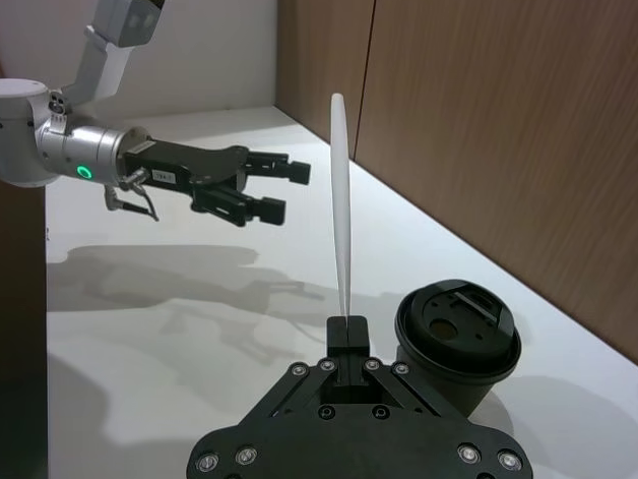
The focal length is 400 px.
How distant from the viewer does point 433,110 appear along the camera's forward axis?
560 mm

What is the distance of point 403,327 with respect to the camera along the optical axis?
28.8 cm

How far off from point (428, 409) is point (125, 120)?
3.008ft

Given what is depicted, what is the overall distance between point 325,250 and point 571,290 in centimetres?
28.7

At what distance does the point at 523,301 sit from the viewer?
0.466 meters

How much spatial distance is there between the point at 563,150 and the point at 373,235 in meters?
0.245

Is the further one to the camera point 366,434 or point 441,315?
point 441,315

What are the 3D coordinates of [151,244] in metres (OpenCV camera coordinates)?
(-0.207, 0.006, 0.494)

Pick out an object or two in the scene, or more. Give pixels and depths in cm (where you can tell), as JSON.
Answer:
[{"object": "cup", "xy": [458, 342], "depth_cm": 26.4}, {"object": "straw", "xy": [338, 198]}]

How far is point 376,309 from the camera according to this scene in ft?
1.433

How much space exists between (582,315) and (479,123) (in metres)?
0.256

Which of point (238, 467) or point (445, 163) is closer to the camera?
point (238, 467)

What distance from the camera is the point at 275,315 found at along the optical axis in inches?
16.37

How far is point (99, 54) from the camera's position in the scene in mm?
311

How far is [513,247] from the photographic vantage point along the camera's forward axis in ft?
1.634

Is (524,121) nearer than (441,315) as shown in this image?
No

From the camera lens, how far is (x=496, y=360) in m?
0.258

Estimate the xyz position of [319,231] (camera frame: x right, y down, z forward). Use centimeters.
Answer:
(0.1, -1.1, 54.5)
